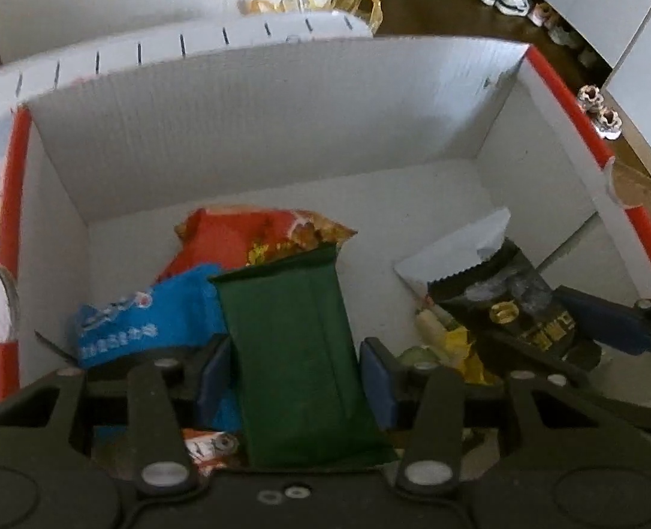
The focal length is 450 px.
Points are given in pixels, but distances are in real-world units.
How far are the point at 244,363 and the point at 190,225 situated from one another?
8.1 cm

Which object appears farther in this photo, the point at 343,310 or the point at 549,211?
the point at 549,211

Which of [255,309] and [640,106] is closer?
[255,309]

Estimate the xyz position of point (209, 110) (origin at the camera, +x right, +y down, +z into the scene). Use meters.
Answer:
(-0.057, -0.076, 0.208)

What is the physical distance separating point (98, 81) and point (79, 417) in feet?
0.510

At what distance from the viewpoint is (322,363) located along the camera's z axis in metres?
0.157

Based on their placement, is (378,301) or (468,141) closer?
(378,301)

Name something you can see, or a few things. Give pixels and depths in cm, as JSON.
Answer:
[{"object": "red-orange bag", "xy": [249, 235], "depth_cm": 19.3}, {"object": "dark green snack packet", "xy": [297, 361], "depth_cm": 15.7}, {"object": "blue packet", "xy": [135, 319], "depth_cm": 16.0}, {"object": "white wrapper", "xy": [458, 247], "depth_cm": 24.1}]

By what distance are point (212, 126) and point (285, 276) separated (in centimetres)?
9.8

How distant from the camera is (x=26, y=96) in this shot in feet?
0.959

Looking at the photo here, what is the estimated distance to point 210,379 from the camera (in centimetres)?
11.6

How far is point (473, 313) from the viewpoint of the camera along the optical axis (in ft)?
0.571

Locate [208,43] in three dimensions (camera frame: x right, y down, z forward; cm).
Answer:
(-9.8, -18.7, 33.8)

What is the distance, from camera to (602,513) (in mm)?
46

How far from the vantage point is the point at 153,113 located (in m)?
0.197

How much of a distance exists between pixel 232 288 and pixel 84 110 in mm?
112

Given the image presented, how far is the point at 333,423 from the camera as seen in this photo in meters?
0.148

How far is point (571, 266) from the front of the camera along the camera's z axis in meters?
0.230
